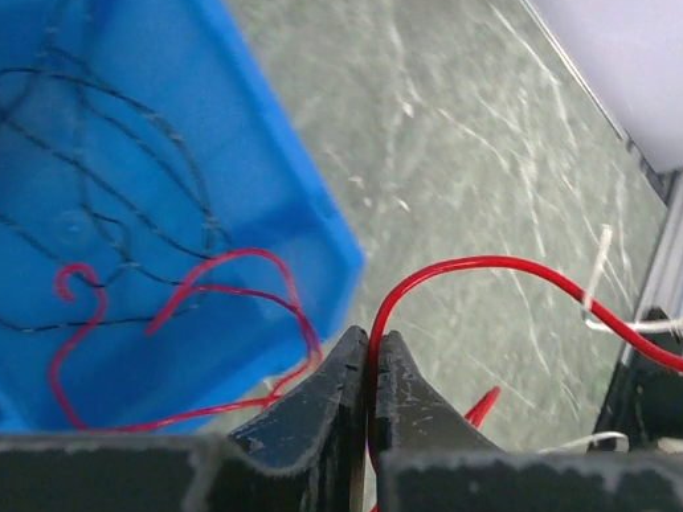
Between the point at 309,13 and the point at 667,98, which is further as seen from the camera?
the point at 667,98

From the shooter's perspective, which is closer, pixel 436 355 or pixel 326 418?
pixel 326 418

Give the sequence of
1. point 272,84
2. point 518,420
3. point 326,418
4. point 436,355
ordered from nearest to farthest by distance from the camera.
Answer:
1. point 326,418
2. point 272,84
3. point 436,355
4. point 518,420

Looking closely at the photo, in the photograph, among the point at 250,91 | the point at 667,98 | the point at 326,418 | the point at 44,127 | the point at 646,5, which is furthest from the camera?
the point at 667,98

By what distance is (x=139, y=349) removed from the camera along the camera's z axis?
31.1cm

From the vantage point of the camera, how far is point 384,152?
0.416 m

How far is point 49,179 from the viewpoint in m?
0.300

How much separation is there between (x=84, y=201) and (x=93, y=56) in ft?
0.247

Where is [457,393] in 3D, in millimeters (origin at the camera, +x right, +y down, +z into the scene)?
(88, 104, 421)

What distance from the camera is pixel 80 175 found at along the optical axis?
307 mm

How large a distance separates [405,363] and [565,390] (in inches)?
16.89

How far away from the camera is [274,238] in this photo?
0.289 meters

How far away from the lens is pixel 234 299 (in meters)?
0.337

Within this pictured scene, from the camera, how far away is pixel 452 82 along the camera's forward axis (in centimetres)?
46.1

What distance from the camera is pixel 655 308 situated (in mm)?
567

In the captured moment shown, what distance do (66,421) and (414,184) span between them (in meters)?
0.269

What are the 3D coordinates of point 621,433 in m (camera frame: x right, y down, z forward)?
(0.261, 0.165, 0.503)

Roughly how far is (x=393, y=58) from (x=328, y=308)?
0.233m

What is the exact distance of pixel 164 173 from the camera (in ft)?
1.076

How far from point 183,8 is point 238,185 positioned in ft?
0.268

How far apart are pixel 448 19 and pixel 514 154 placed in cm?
12.5

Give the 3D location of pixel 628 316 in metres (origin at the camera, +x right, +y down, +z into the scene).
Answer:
(0.290, 0.061, 0.548)

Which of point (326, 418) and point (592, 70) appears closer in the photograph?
point (326, 418)
